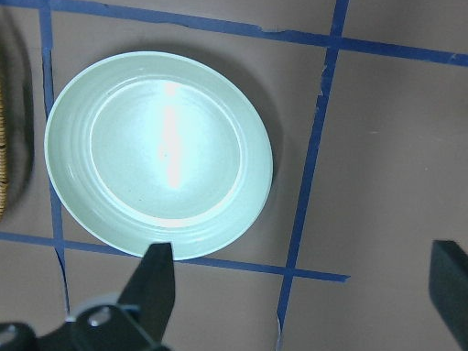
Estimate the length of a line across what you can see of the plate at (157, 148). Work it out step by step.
Physical size ~ 19.5 cm
Edge pixels: (45, 144), (271, 164)
Size in pixels = sqrt((271 - 45)**2 + (164 - 144)**2) = 227 px
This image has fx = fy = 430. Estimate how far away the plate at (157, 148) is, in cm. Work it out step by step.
Distance = focal length * physical size / size in pixels = 430 * 19.5 / 227 = 36.9 cm
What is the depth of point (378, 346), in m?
0.481
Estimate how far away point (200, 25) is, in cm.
34.9
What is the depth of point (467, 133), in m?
0.380
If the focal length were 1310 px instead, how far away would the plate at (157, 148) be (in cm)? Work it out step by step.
Distance = focal length * physical size / size in pixels = 1310 * 19.5 / 227 = 112.5 cm
